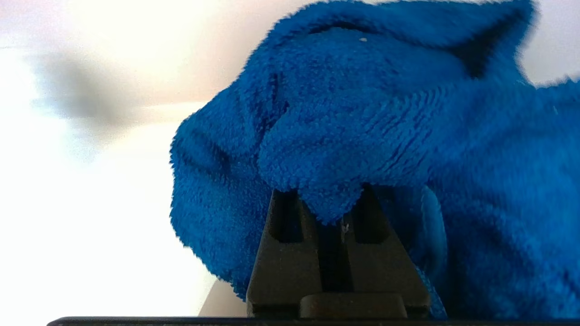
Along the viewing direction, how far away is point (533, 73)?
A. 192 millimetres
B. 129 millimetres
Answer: A
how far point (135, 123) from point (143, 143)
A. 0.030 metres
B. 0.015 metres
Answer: B
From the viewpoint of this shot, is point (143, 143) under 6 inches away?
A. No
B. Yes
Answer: A
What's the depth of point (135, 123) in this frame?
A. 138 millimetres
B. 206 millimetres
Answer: B
